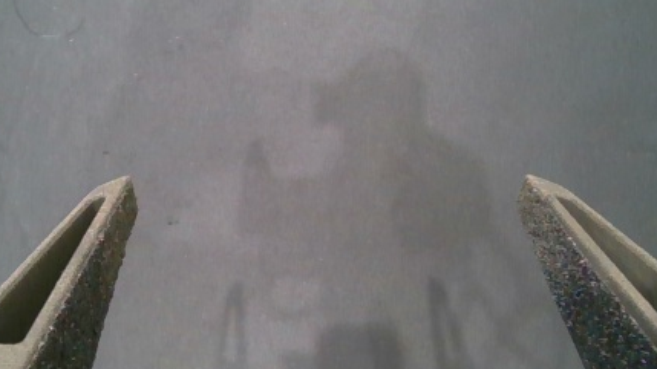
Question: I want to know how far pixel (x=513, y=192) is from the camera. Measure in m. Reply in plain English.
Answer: Measured from the camera, pixel (x=513, y=192) is 0.278 m away.

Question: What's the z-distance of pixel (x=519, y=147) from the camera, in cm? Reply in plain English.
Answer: The camera is separated from pixel (x=519, y=147) by 28.5 cm.

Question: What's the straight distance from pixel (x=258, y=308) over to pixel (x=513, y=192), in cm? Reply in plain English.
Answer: Going straight from pixel (x=258, y=308) to pixel (x=513, y=192) covers 15.2 cm.

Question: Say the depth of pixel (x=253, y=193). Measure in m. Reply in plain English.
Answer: Looking through the camera, pixel (x=253, y=193) is about 0.278 m away.

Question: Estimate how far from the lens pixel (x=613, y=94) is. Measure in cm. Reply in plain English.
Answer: The range from the camera to pixel (x=613, y=94) is 29.2 cm.

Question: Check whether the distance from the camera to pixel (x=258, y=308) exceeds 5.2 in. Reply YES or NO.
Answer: YES

